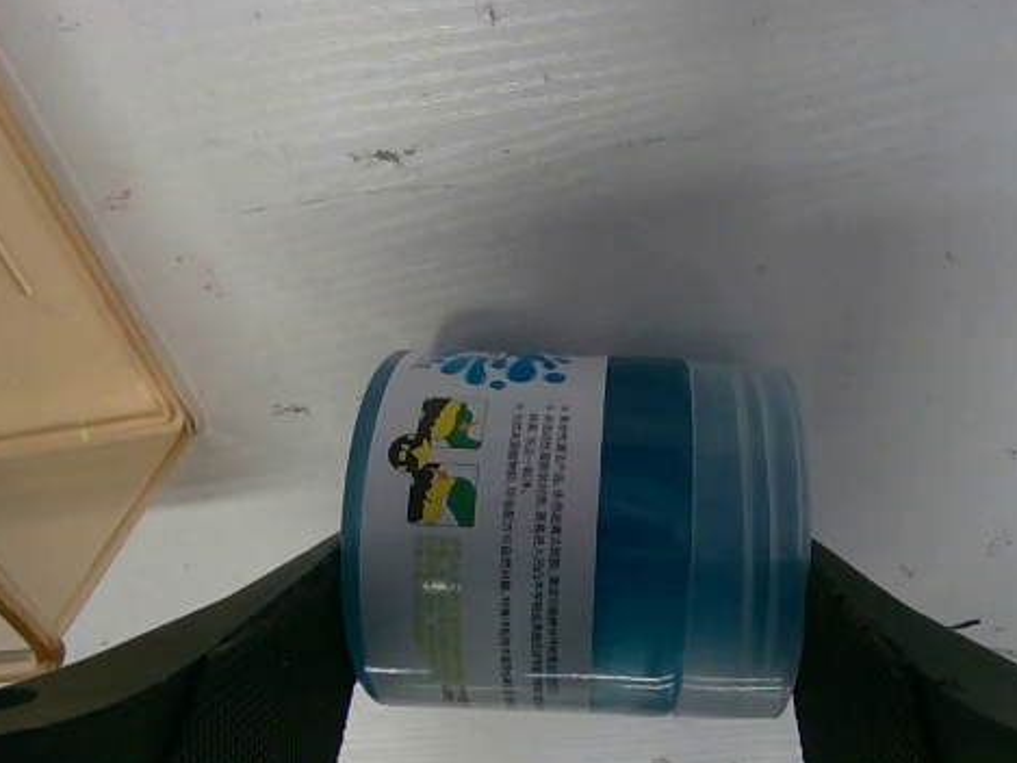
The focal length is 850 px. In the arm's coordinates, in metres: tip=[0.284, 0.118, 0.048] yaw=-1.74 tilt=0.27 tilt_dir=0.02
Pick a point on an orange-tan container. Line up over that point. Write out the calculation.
Orange-tan container: at (53, 415)
Where the gripper would land: (578, 549)
Offset right in the picture: about -0.120 m
Offset up in the picture: about -0.002 m
Picture right, in the arm's axes = (cos(yaw), sin(yaw)) = (cos(-1.74), sin(-1.74)) = (-0.168, -0.986)
Picture up, in the arm's axes = (-sin(yaw), cos(yaw)) = (0.986, -0.168)
Move = offset right * picture right + offset up * picture up = -0.120 * (-0.168, -0.986) + (-0.002) * (0.986, -0.168) = (0.018, 0.119) m
Target = tip + move = (0.284, 0.118) + (0.018, 0.119) = (0.302, 0.237) m
Distance to move = sqrt(0.018^2 + 0.119^2) = 0.120 m
Lined up already (within 0.02 m)? 0.120 >= 0.02, so no
